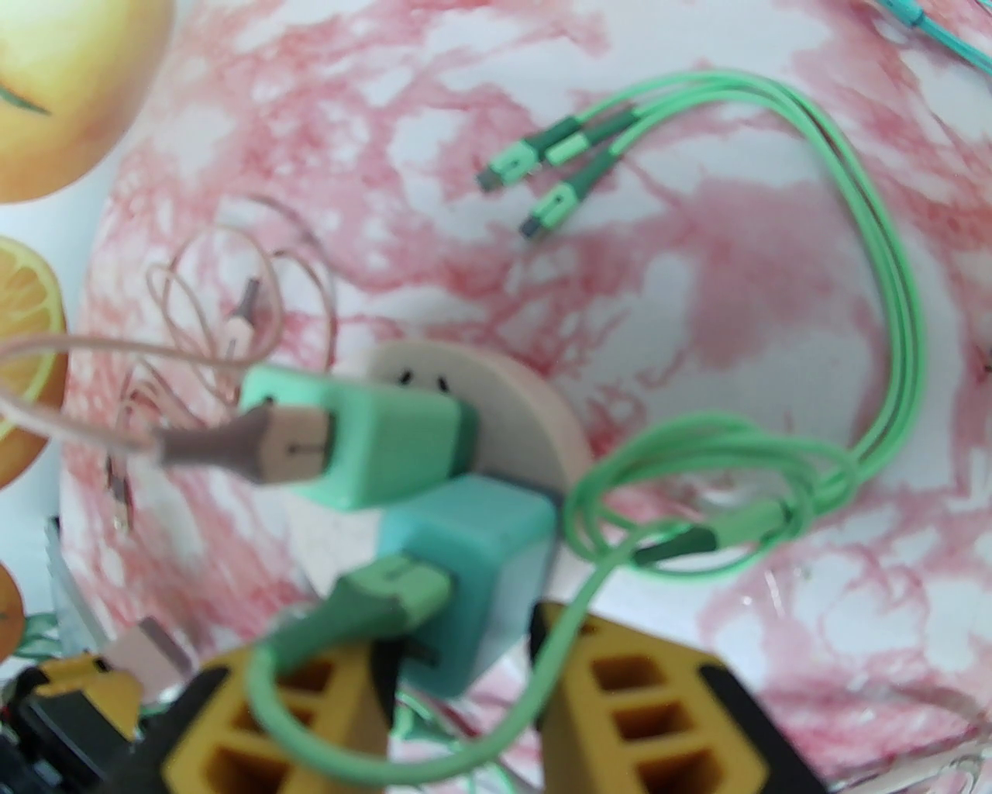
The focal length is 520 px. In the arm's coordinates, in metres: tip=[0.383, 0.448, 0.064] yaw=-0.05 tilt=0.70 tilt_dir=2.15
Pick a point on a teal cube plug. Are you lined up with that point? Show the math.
Teal cube plug: at (490, 533)
Where the gripper would land if lowered straight down: (476, 633)
Gap right in the image ≈ 0.003 m
Gap up in the image ≈ 0.020 m
Image right, in the arm's axes = (cos(yaw), sin(yaw)) = (cos(-0.05), sin(-0.05)) = (0.999, -0.050)
Image up, in the arm's axes = (-sin(yaw), cos(yaw)) = (0.050, 0.999)
Move = gap right · image right + gap up · image up = 0.003 · (0.999, -0.050) + 0.020 · (0.050, 0.999) = (0.004, 0.020) m
Target = tip + move = (0.383, 0.448) + (0.004, 0.020) = (0.387, 0.468) m
Distance to move = √(0.004² + 0.020²) = 0.02040 m
Lined up (within 0.02 m)? 0.02040 ≥ 0.02, so no
